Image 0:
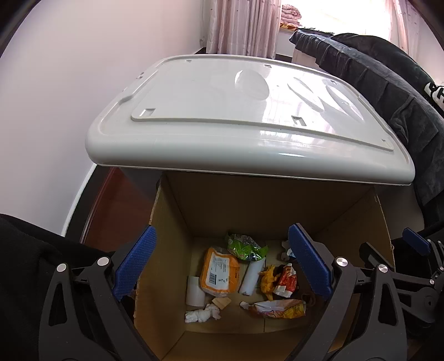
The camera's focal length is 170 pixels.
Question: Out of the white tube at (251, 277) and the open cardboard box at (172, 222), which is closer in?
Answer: the open cardboard box

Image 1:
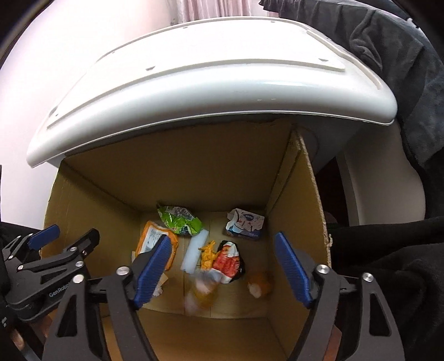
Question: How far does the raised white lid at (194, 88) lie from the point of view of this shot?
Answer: 4.6 in

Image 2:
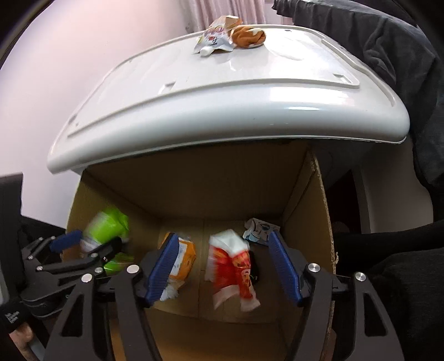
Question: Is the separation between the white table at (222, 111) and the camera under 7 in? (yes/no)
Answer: yes

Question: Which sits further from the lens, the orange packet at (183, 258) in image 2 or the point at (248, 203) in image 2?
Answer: the orange packet at (183, 258) in image 2

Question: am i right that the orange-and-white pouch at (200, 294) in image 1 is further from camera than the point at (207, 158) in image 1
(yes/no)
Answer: yes

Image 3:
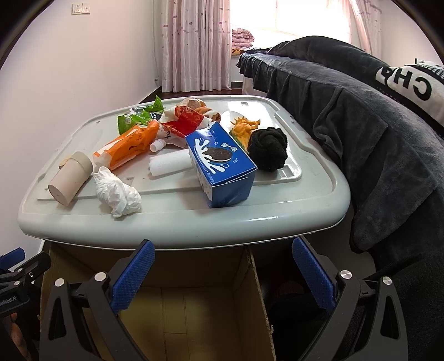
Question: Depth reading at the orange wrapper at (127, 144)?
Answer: 8.5 in

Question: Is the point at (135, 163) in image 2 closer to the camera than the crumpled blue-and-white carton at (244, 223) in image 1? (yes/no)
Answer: yes

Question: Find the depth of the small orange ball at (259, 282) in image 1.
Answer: 13.4 in

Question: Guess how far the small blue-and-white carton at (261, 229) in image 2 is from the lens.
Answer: 15.0 in

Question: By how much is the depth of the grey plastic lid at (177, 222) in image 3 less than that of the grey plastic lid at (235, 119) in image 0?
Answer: 1.8 in

